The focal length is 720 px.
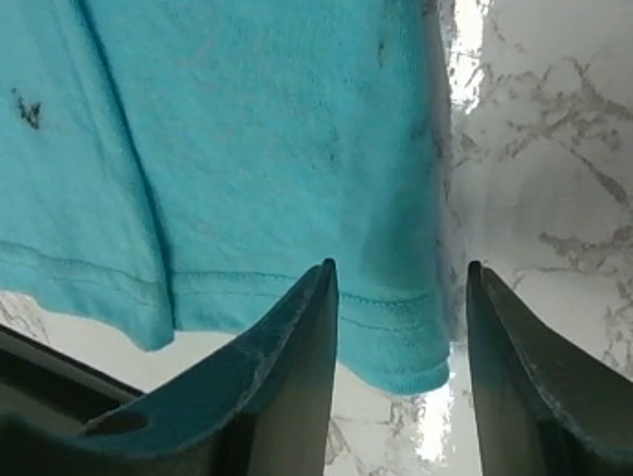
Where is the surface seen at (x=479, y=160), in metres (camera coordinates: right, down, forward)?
(0.034, -0.016, 0.146)

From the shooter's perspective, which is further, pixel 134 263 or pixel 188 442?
pixel 134 263

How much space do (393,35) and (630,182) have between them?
5.4 cm

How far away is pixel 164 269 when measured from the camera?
0.691ft

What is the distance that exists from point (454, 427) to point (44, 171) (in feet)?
0.46

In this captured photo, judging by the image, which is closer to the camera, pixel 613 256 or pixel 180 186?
pixel 613 256

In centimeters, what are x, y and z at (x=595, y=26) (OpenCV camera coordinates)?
(4.9, -3.7, 11.9)

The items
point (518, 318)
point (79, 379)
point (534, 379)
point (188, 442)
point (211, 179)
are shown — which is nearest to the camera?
point (188, 442)

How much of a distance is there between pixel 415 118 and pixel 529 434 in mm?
82

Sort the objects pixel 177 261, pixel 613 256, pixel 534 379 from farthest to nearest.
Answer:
pixel 177 261 > pixel 613 256 > pixel 534 379

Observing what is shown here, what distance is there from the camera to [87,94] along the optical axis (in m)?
0.19

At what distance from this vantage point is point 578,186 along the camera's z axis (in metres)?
0.14

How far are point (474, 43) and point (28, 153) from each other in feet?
0.48

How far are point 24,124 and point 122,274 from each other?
5.2 centimetres

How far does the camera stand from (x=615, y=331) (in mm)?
150

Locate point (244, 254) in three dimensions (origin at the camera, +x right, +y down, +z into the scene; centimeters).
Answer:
(-1.8, 0.4, 19.4)

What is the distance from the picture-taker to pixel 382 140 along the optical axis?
0.15 metres

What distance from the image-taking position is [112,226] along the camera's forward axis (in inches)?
8.39

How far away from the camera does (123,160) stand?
19.7cm

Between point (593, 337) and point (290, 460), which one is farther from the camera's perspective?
point (593, 337)

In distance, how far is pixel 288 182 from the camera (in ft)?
0.57

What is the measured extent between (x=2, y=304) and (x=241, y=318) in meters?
0.13

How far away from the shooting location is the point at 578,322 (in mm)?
153
